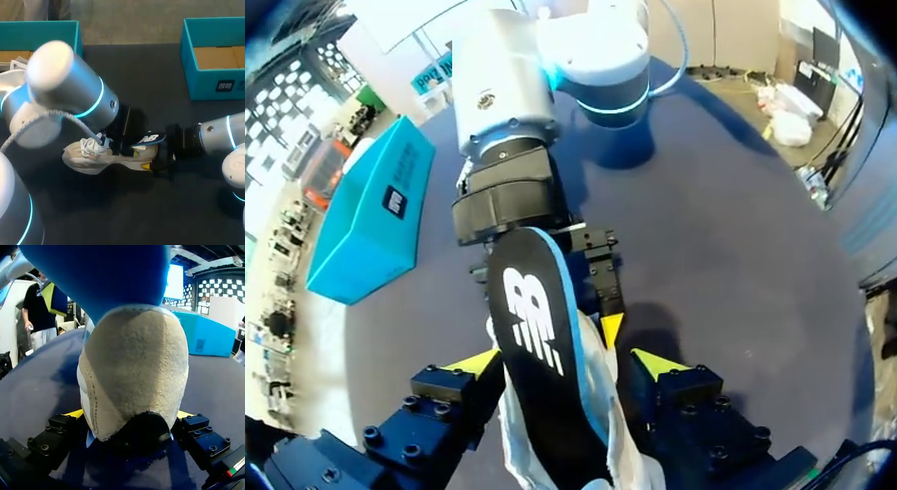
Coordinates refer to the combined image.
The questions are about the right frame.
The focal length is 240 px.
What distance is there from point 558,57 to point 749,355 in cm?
34.1

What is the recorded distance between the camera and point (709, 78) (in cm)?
158.2

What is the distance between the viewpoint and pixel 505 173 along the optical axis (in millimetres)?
170

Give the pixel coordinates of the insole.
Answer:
(541, 358)

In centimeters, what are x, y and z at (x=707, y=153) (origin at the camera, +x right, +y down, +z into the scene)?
(19.8, -13.6, 29.1)

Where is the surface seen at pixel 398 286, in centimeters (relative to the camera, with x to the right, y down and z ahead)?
(-31.2, 6.9, 34.7)

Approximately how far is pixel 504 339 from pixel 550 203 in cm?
8.7

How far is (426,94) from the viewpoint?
1224 millimetres

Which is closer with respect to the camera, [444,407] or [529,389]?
[444,407]

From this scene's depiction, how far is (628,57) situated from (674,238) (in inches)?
7.65

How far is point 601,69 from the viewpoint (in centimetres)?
17.2

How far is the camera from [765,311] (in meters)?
0.18

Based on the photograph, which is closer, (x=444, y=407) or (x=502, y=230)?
(x=444, y=407)

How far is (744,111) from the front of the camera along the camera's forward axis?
1.31 meters

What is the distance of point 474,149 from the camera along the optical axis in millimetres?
179

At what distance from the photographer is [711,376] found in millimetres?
70

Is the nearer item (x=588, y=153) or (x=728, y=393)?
(x=728, y=393)

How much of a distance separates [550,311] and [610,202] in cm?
21.3
